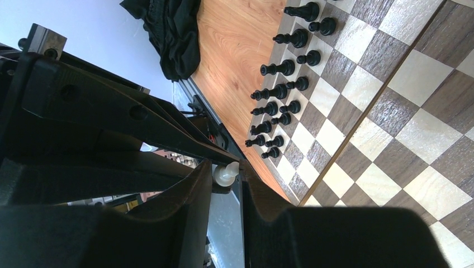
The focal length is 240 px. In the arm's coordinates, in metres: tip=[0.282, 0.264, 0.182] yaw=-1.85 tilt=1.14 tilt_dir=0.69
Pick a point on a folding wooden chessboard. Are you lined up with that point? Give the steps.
Folding wooden chessboard: at (377, 149)
Spot straight below the gripper: (225, 164)
Offset right in the image ~ 0.014 m
Offset up in the image ~ -0.013 m (measured parallel to the ground, though from here the point appears above the landing spot)
Image right, in the arm's axes = (cos(yaw), sin(yaw)) = (cos(-1.85), sin(-1.85)) = (-0.276, -0.961)
Image up, in the arm's axes = (-sin(yaw), cos(yaw)) = (0.961, -0.276)
Move = offset right * image right + offset up * image up = 0.014 * (-0.276, -0.961) + (-0.013) * (0.961, -0.276) = (-0.016, -0.010) m
Goal = tip + move = (0.282, 0.264) + (-0.016, -0.010) = (0.266, 0.254) m
Length of the move = sqrt((-0.016)**2 + (-0.010)**2) = 0.019 m
Lined up (within 0.02 m)? 0.019 < 0.02, so yes
